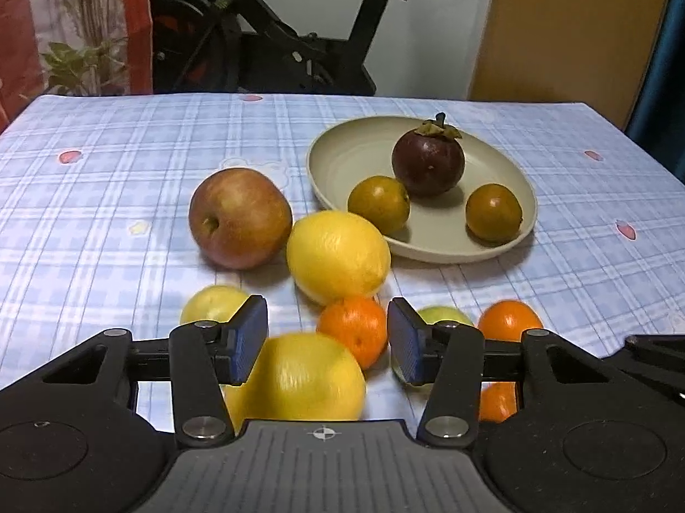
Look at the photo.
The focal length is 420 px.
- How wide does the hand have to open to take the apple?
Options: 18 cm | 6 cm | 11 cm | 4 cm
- 6 cm
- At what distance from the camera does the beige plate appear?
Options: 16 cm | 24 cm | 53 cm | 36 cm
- 36 cm
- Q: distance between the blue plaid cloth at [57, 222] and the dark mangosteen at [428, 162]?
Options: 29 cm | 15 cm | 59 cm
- 29 cm
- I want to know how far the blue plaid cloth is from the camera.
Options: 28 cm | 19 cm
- 28 cm
